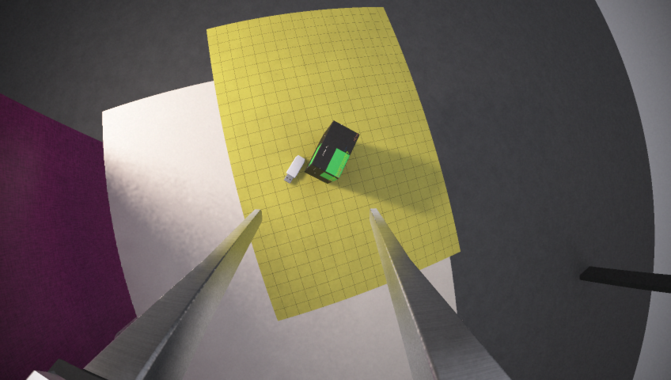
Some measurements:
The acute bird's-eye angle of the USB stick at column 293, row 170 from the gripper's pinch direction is 59°.
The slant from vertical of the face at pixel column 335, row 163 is 90°.
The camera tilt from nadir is 14°.
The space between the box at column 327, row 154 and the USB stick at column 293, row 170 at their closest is 0.7 cm.
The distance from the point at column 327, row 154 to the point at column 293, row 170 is 8.7 cm.
